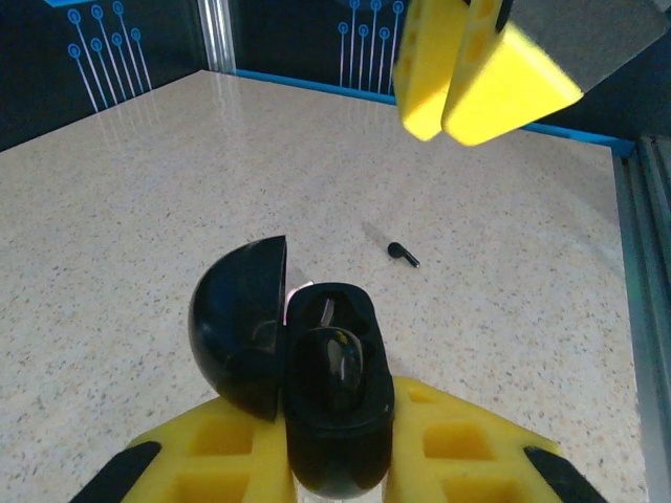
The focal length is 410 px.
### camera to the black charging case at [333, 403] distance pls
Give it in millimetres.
Approximately 66 millimetres

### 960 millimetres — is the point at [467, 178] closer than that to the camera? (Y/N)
Y

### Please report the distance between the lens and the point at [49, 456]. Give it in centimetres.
Approximately 23.1 centimetres

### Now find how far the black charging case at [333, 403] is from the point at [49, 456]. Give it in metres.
Approximately 0.250 metres

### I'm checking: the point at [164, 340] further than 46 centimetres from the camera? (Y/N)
N

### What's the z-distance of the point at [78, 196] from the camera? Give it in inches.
Approximately 17.2 inches

